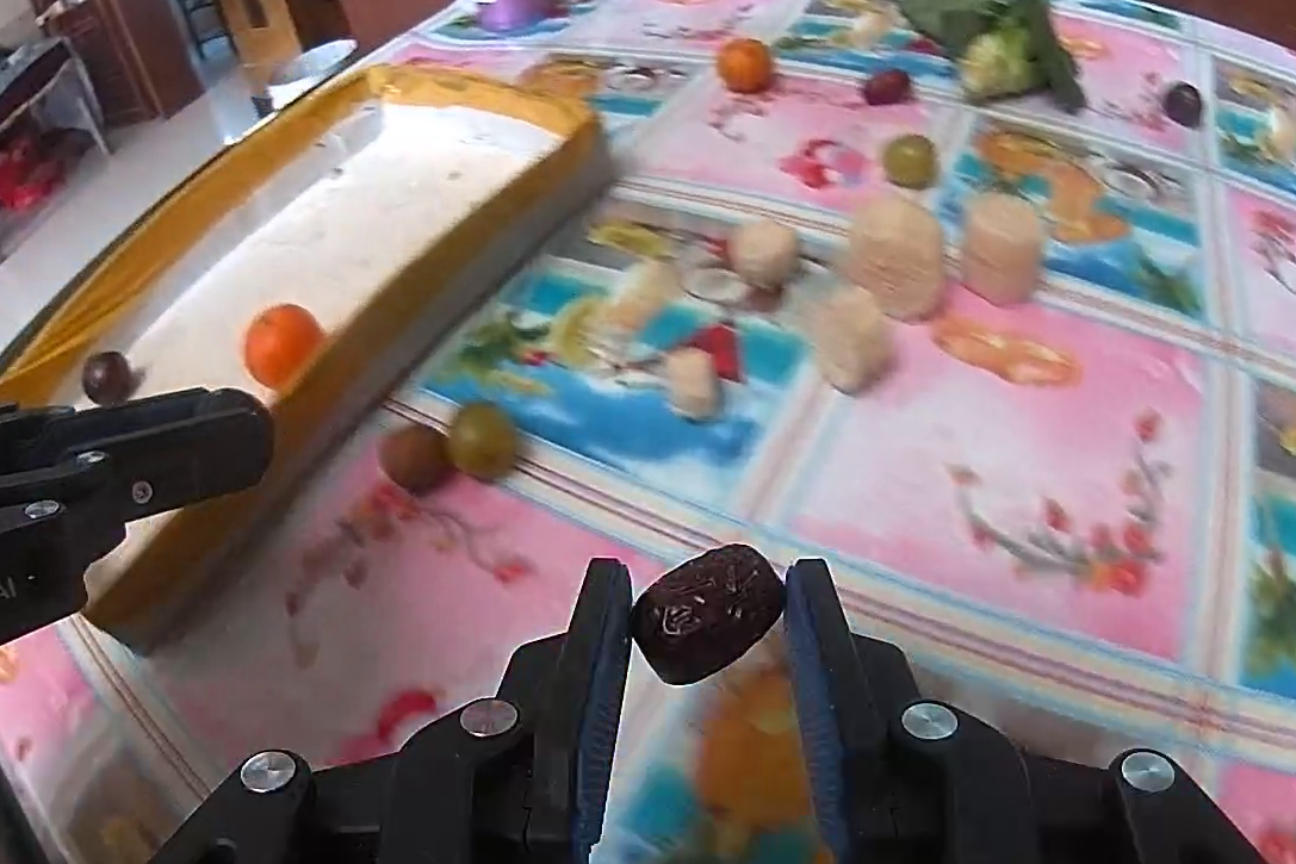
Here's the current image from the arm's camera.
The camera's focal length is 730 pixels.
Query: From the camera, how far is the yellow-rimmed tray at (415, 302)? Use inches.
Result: About 9.8 inches.
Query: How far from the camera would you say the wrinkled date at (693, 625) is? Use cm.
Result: About 11.3 centimeters.
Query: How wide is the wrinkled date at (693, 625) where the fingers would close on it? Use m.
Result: About 0.025 meters.
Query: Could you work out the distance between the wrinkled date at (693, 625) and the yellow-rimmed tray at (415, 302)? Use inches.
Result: About 7.2 inches.
